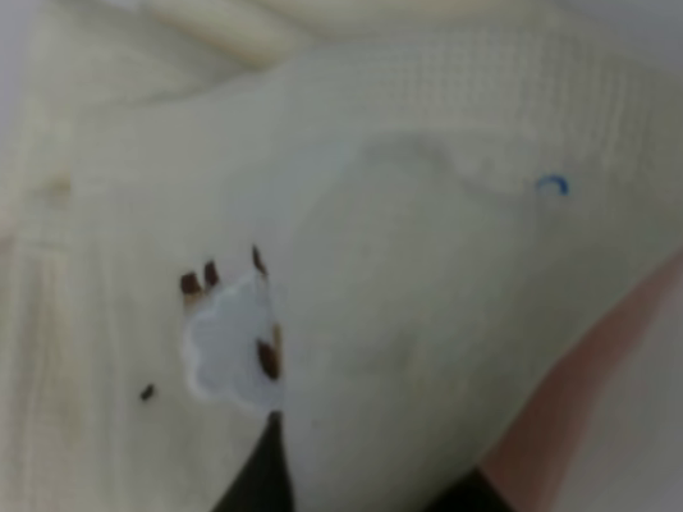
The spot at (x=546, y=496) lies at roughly 20.1cm from the camera.
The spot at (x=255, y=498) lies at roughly 9.1cm from the camera.
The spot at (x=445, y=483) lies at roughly 9.3cm from the camera.
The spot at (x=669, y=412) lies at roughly 19.5cm from the camera.
